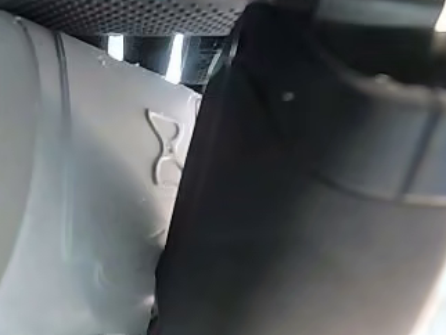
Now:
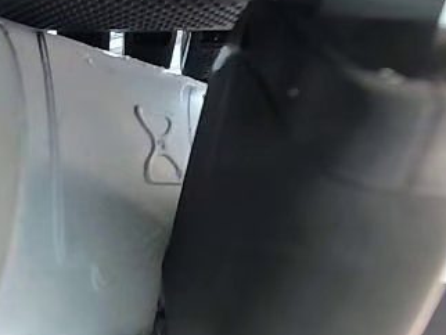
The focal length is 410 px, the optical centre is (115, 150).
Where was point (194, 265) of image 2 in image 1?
on the gripper
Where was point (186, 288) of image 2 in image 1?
on the gripper
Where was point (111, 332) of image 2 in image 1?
moved
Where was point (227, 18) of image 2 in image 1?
on the gripper
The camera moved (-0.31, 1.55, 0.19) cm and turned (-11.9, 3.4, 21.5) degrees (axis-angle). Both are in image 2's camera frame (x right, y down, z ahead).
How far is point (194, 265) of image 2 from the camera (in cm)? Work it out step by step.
Match in image 1: it moves with the camera, so can't triangulate
Estimated depth ≈ 6.2 cm
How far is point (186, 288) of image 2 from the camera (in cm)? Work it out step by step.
Match in image 1: it moves with the camera, so can't triangulate
Estimated depth ≈ 6.4 cm
